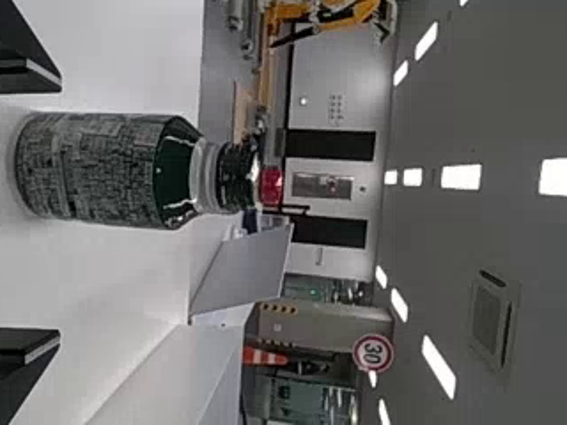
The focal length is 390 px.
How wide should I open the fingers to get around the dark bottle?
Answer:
Best guess: 60 mm.
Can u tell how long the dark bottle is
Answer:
135 mm or so.
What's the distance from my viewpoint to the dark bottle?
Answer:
Depth: 198 mm.
